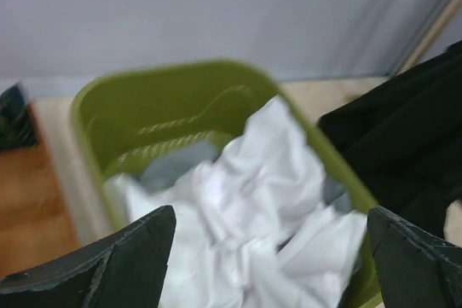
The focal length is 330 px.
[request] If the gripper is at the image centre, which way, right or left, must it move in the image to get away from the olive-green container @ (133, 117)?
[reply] right
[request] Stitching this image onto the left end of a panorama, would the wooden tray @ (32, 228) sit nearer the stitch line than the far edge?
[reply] no
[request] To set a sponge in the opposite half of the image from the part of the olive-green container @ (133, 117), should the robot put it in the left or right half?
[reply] right
